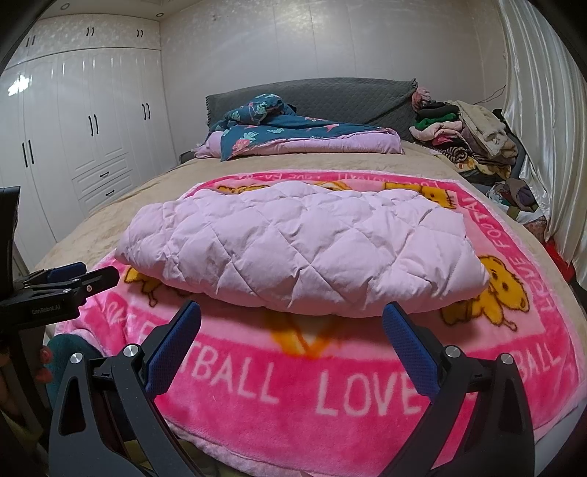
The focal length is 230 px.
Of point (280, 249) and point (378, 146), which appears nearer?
point (280, 249)

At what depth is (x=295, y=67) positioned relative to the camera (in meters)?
1.85

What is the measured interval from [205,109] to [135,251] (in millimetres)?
2661

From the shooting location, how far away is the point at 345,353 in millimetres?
233

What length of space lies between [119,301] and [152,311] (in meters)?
0.09

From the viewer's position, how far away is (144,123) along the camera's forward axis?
2017 millimetres

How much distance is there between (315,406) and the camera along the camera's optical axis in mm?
185

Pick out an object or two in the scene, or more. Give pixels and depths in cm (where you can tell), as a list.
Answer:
- grey headboard (349, 97): 175.9 cm
- dark blue floral quilt (290, 128): 147.7 cm
- pale shiny curtain (539, 121)

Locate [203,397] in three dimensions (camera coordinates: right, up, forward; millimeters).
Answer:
(-100, -179, 195)

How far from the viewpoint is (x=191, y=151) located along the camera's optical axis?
2.26m

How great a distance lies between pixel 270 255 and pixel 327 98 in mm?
2094

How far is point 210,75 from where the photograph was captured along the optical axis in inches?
79.30

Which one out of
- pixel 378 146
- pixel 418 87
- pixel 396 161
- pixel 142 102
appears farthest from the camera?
pixel 142 102

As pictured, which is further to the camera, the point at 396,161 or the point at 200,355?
the point at 396,161

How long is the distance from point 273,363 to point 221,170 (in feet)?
3.87

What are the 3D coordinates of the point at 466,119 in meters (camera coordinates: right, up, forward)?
(1.365, 0.947, 1.160)

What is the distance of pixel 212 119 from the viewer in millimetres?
2088

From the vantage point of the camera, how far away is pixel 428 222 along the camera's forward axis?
0.26 metres
